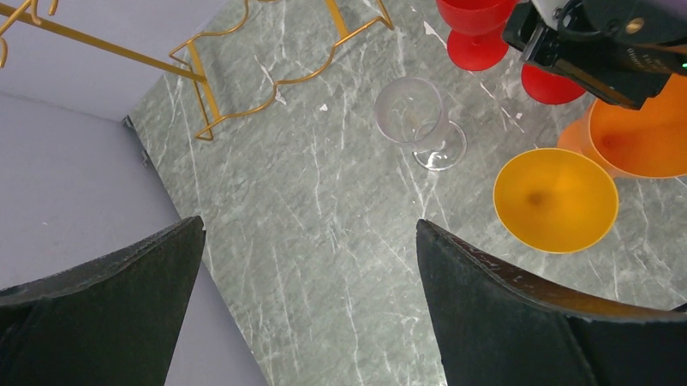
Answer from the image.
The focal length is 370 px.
(1) Do you need to move left to be aligned with the gold rack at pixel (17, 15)?
Solution: yes
(2) What lateral offset separates the red goblet at pixel (474, 47) from the gripper's fingertips? No need to be exact.
Solution: right: 8in
(3) How far ahead of the fingertips, along the gripper's axis, is the gold rack? No need to be exact.
Solution: 9in
(4) With 8.7in more along my pointing direction, would I still be short of the red goblet at pixel (474, 47)?
Solution: yes
